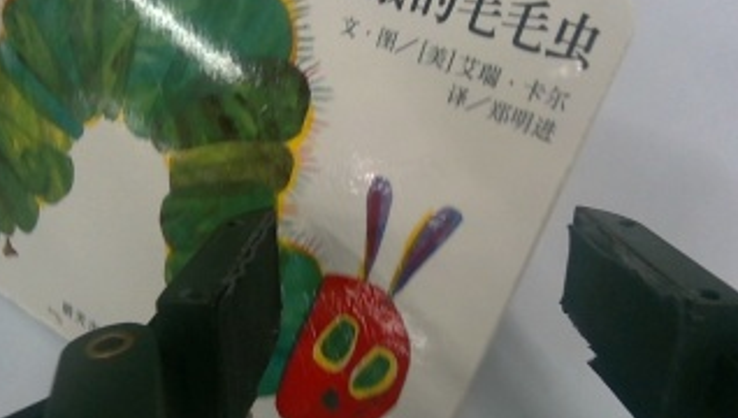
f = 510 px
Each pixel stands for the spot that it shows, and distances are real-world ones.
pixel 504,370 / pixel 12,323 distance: 156 mm
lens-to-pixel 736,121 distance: 155 mm
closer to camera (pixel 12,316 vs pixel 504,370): pixel 504,370
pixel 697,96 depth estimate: 160 mm
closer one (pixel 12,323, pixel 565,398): pixel 565,398
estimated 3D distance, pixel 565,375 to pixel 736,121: 98 mm
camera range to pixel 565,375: 132 mm
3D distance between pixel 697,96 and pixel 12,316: 235 mm
